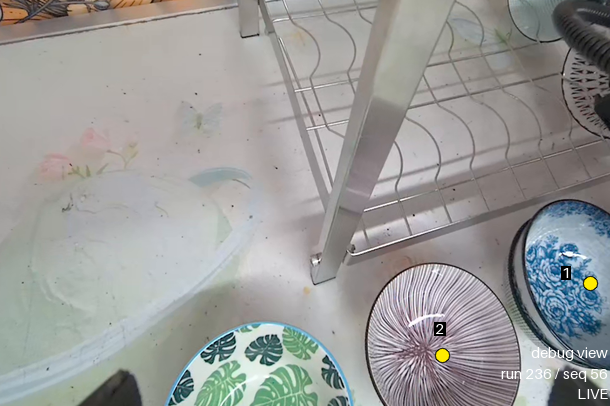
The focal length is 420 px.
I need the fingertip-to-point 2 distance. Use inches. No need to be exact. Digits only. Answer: 11
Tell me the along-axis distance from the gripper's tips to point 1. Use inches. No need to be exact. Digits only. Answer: 8
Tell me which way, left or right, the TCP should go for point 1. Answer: right
